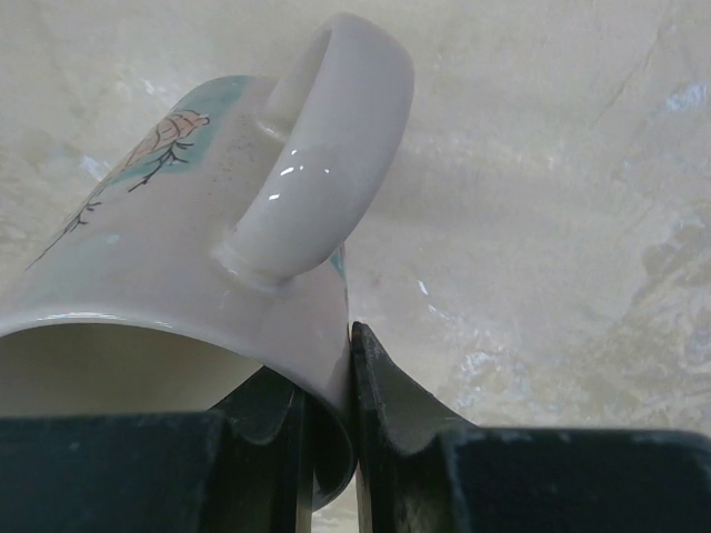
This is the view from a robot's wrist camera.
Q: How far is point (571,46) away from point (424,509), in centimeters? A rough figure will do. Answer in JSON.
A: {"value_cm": 25}
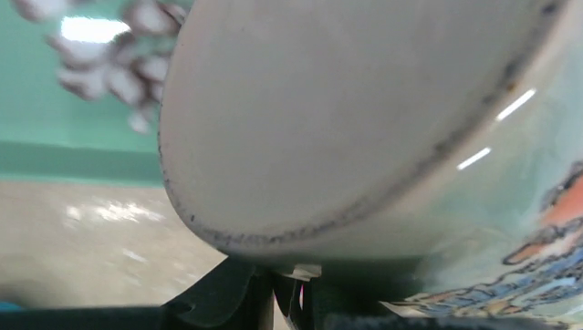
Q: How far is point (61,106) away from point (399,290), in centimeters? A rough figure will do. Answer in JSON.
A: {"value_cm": 16}
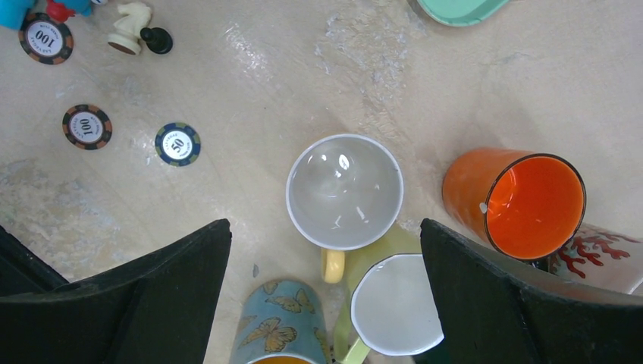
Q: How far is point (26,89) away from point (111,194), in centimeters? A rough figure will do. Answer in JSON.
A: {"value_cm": 11}
